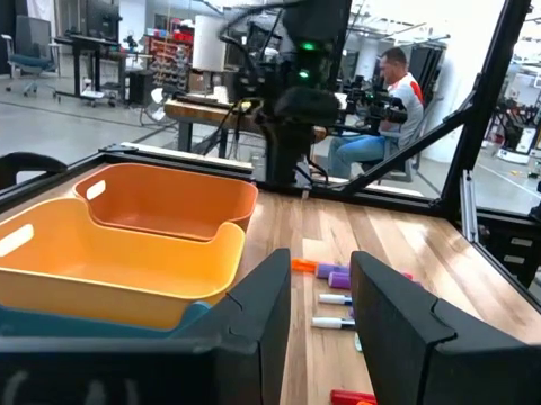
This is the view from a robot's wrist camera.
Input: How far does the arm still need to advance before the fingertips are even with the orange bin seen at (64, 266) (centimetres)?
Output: 25.4 cm
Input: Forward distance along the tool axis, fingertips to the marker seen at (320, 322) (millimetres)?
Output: 235 mm
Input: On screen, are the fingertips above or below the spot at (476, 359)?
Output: Above
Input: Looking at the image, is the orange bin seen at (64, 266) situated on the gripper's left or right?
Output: Left
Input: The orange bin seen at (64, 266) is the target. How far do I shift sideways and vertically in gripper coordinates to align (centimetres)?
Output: Left 26.5 cm / down 14.5 cm
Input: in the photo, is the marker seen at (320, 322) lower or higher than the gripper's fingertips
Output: Lower
